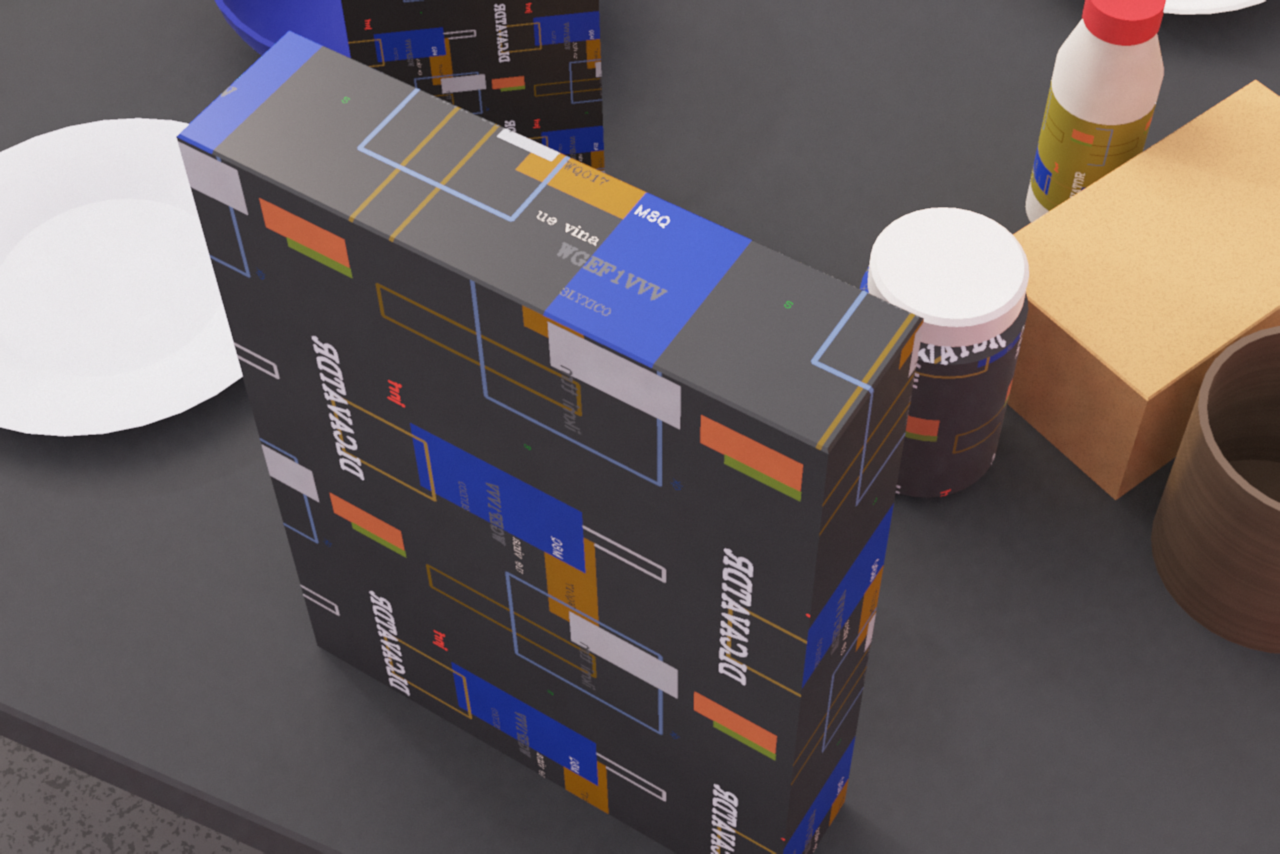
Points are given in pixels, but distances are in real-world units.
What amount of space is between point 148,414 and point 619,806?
0.252 metres

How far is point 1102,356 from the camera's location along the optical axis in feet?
2.388

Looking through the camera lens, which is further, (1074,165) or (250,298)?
(1074,165)

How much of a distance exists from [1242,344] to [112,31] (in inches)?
21.32

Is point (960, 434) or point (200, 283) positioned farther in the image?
point (200, 283)

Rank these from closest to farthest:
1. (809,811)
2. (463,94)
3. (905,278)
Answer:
(809,811)
(905,278)
(463,94)

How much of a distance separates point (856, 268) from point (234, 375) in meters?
0.264

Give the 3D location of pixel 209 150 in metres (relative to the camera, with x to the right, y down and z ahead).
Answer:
(-0.113, -0.072, 0.516)

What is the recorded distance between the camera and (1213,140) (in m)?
0.793

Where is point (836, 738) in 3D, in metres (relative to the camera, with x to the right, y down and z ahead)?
(0.062, 0.099, 0.624)

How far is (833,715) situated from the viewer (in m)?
0.603

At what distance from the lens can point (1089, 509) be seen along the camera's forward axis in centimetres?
76.6

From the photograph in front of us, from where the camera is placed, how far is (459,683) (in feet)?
2.233

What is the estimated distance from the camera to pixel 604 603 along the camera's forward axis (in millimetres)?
575

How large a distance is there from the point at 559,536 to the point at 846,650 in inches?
3.59

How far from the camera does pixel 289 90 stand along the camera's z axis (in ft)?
1.735

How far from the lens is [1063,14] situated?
0.935 meters
